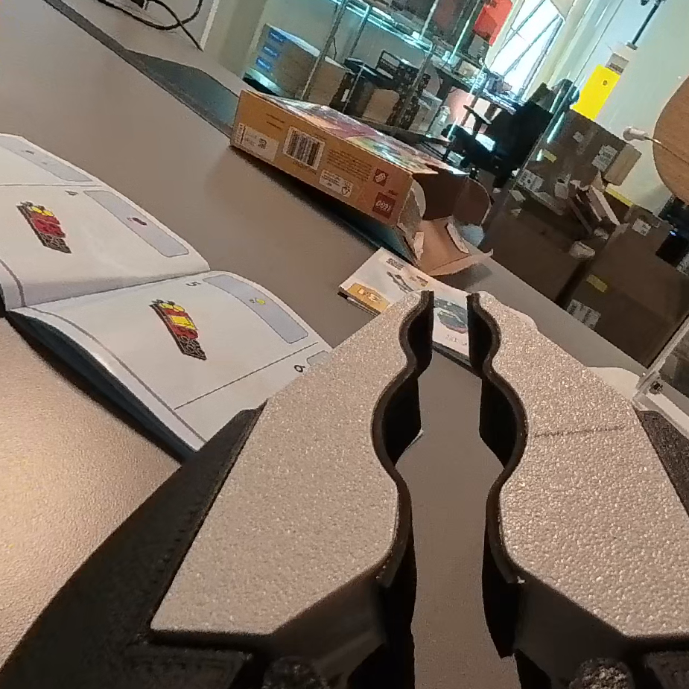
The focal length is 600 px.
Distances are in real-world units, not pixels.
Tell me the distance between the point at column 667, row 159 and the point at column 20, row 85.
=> 16.3 inches
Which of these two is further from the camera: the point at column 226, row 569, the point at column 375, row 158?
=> The point at column 375, row 158
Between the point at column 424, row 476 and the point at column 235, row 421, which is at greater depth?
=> The point at column 424, row 476
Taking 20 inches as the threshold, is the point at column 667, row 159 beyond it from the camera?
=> No
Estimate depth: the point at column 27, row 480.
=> 7.3 inches
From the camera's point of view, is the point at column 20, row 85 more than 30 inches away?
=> No
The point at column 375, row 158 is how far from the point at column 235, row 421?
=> 15.2 inches
